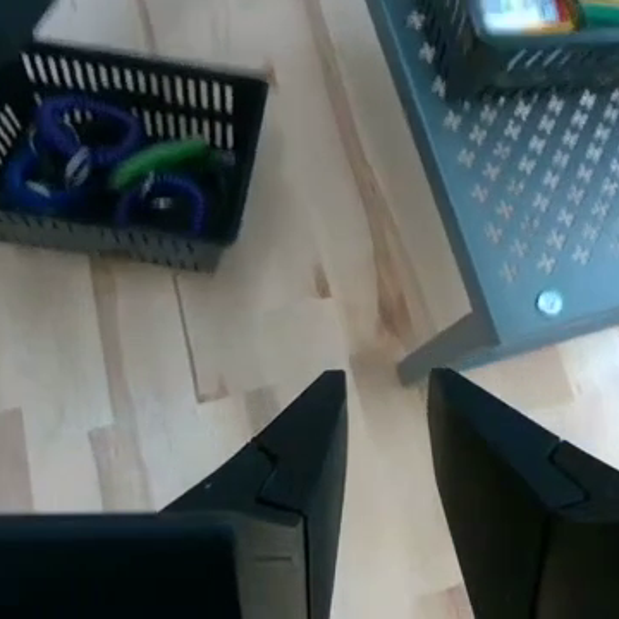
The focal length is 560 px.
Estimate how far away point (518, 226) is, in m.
0.212
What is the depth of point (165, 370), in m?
0.306
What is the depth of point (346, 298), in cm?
33.5
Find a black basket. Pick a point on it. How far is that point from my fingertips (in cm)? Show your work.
Where the fingertips would meet: at (400, 403), depth ≈ 10.9 cm
Black basket: at (189, 102), depth ≈ 32.0 cm
Ahead = object depth - fingertip depth = 32.0 - 10.9 = 21.1 cm
Right of the fingertips ≈ -10.0 cm
Down from the fingertips ≈ -13.6 cm
Straight-line distance = √(ahead² + right² + down²) = √(21.1² + (-10.0)² + (-13.6)²) = 27.0 cm
